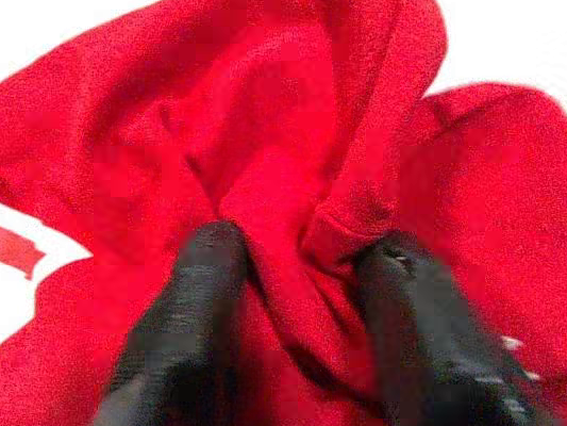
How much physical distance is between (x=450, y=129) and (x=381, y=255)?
0.04 m

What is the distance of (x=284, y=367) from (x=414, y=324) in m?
0.03

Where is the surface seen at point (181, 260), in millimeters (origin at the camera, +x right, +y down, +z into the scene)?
(-19, 9, 79)

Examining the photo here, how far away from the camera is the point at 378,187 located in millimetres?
79

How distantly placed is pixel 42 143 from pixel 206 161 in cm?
4.8

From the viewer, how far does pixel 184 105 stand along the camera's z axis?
0.11 metres

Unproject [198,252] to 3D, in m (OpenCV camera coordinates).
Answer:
(-0.016, 0.008, 0.080)

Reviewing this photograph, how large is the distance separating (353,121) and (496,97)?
3.7 centimetres

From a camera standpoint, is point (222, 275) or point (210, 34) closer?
point (222, 275)

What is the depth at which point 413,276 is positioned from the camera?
0.07m

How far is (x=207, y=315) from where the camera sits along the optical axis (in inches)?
2.54

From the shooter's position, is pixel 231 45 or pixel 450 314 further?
pixel 231 45

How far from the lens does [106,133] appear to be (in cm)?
10.6

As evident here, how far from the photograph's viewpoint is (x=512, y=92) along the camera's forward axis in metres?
0.10

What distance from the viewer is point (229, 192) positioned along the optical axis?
10.2 cm

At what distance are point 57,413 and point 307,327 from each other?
5.2 cm

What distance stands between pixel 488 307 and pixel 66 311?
93 millimetres

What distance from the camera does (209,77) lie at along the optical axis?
10.8 centimetres

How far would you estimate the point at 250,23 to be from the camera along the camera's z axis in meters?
0.10

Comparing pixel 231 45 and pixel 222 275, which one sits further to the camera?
pixel 231 45

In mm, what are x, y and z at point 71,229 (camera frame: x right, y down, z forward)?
(-55, 4, 109)
